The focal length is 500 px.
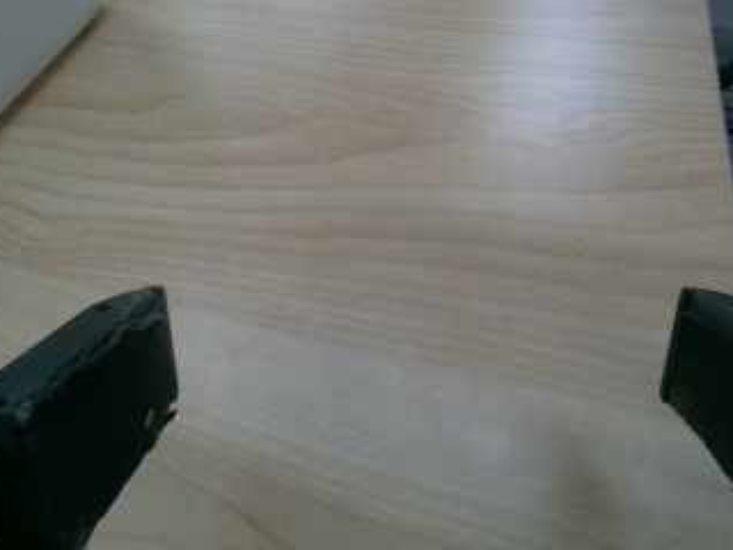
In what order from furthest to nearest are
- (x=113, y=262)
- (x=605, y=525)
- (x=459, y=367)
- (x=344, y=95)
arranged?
(x=344, y=95) > (x=113, y=262) > (x=459, y=367) > (x=605, y=525)

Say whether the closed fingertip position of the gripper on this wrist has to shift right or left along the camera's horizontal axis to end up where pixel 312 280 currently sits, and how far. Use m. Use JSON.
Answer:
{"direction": "left", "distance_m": 0.027}

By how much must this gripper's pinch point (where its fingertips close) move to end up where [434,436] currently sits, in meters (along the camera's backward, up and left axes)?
(-0.006, -0.030, -0.005)

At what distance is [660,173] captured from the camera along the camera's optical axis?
158mm

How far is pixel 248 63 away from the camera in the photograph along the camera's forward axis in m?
0.203

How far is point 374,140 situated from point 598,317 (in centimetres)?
9.3

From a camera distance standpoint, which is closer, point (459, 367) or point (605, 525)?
point (605, 525)

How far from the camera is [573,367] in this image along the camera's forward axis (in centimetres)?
12.5

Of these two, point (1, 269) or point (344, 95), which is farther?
point (344, 95)

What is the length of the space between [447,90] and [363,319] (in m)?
0.101

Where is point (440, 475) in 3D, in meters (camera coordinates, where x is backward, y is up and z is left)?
(-0.113, -0.046, -0.017)

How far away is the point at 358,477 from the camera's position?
0.375 ft

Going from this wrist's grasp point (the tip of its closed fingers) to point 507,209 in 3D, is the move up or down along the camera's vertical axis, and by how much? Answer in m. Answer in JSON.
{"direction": "up", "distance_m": 0.029}

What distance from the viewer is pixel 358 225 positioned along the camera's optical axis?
154 millimetres

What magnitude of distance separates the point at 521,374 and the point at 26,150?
0.187m

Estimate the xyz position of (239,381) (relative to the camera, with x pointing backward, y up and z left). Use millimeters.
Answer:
(-129, -28, 33)

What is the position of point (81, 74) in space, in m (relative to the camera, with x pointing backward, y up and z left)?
(-0.205, 0.082, 0.117)

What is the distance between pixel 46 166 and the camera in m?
0.177

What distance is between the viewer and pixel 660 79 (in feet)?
0.603

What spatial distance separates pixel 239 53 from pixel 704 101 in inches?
7.08

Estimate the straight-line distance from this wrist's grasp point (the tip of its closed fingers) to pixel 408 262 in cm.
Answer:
3.5

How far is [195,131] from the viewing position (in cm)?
18.2

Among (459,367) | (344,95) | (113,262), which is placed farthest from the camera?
(344,95)

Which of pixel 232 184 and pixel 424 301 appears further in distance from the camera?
pixel 232 184

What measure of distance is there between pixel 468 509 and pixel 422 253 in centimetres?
7.0

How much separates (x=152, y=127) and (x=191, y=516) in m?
0.137

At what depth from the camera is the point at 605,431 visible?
4.56 inches
